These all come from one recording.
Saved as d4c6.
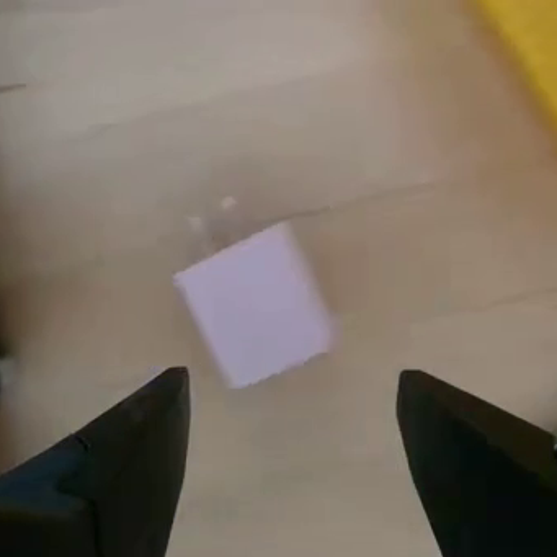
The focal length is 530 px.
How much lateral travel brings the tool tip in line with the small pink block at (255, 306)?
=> left 2 mm
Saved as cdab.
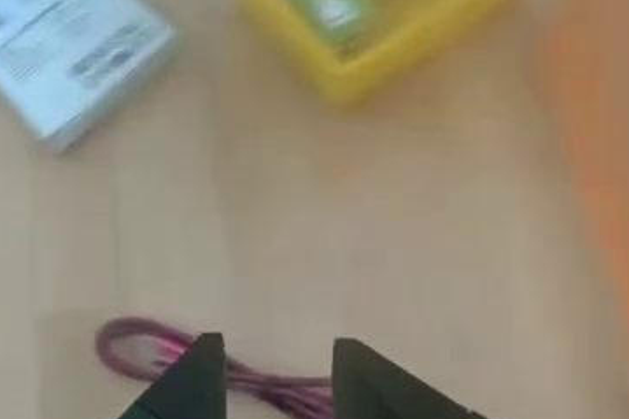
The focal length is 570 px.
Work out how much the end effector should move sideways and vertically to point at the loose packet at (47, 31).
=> left 104 mm / up 74 mm
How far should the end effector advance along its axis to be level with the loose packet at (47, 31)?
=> about 218 mm
